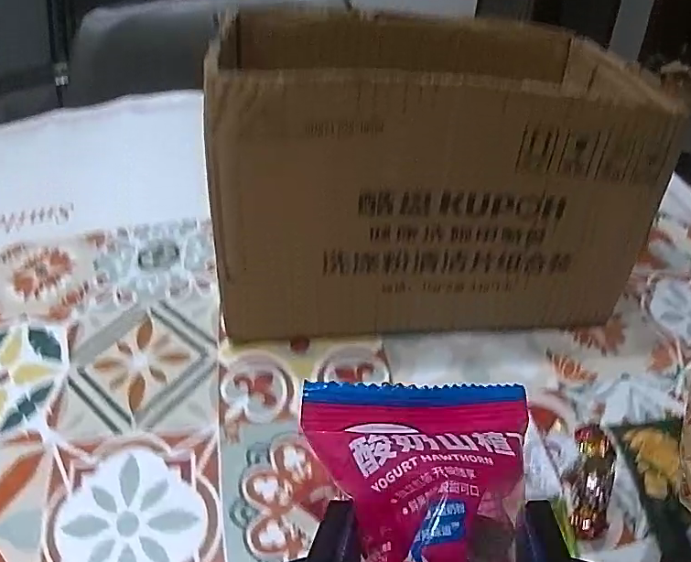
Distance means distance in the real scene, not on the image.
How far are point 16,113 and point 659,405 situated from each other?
171.2cm

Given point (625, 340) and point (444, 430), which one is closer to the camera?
point (444, 430)

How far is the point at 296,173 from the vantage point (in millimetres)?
241

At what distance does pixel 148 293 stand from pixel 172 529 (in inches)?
6.51

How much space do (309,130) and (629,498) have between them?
0.23m

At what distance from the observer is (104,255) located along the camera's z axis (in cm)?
37.7

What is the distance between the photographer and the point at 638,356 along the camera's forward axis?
1.017 feet

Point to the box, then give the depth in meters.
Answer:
(436, 192), 0.254 meters

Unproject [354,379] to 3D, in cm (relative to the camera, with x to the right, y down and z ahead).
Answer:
(0.4, 5.1, 29.0)

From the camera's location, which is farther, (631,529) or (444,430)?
(631,529)

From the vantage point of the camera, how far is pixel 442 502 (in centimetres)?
11.0

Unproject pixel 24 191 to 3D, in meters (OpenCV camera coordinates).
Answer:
(-0.299, -0.093, 0.459)

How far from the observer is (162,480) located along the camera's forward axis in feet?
0.79

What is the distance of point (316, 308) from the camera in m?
0.29

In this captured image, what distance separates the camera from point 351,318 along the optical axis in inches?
11.85

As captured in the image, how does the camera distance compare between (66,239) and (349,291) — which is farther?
(66,239)

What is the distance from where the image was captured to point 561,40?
34.4cm

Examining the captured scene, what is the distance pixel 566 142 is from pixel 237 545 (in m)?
0.23
